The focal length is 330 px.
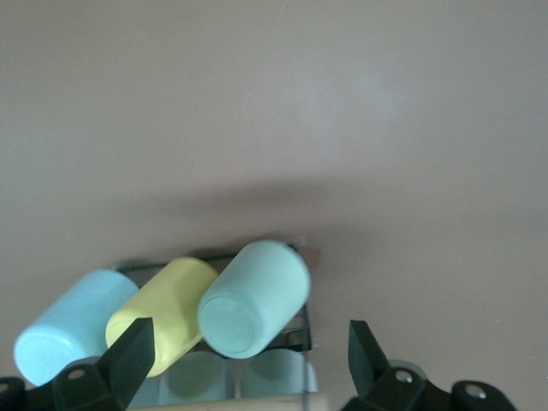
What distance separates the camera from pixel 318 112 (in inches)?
14.03

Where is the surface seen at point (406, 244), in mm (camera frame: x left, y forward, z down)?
(-149, 378, 43)

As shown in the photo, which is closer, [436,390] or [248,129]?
[436,390]

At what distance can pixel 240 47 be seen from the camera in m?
0.348

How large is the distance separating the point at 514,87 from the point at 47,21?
1.638 feet

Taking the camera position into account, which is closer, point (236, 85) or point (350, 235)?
point (236, 85)

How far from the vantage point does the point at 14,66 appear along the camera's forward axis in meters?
0.363

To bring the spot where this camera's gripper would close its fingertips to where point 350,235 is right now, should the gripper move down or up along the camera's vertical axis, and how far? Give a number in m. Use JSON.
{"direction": "up", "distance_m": 0.027}

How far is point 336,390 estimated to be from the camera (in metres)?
0.416

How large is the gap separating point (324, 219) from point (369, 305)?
0.118 metres

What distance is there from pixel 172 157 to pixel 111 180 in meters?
0.078

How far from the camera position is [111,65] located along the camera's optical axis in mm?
358

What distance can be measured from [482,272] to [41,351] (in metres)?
0.437

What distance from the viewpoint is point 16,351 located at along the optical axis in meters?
0.253

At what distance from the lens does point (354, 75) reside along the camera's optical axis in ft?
1.140

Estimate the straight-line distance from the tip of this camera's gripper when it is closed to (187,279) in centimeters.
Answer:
13.9

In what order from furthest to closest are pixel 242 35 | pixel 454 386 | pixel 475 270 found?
pixel 475 270
pixel 242 35
pixel 454 386

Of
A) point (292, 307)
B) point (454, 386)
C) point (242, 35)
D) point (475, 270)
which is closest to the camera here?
point (454, 386)

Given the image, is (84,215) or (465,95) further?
(84,215)

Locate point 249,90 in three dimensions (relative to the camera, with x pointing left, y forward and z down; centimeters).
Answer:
(2.9, 35.5, -12.5)

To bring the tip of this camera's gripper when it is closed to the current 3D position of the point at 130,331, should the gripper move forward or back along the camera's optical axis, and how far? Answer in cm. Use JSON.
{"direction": "back", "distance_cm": 2.9}

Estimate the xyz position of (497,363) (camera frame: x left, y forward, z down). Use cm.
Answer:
(-26.8, 39.9, 19.0)

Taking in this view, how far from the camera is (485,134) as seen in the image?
0.352 metres

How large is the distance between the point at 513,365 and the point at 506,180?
0.745 ft

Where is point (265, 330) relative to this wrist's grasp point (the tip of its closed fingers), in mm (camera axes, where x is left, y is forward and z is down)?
(-3, 78, 31)

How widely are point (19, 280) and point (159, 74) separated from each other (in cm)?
30.9

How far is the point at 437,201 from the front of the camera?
0.367 m
